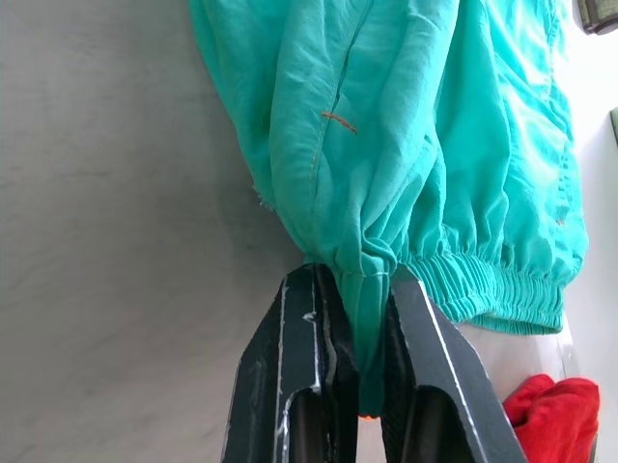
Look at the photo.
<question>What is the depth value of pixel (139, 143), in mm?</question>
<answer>97</answer>
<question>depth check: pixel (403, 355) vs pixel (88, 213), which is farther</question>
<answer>pixel (88, 213)</answer>
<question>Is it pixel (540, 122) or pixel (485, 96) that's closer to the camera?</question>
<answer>pixel (485, 96)</answer>
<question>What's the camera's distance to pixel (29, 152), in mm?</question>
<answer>83</answer>
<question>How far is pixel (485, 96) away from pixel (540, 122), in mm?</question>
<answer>83</answer>
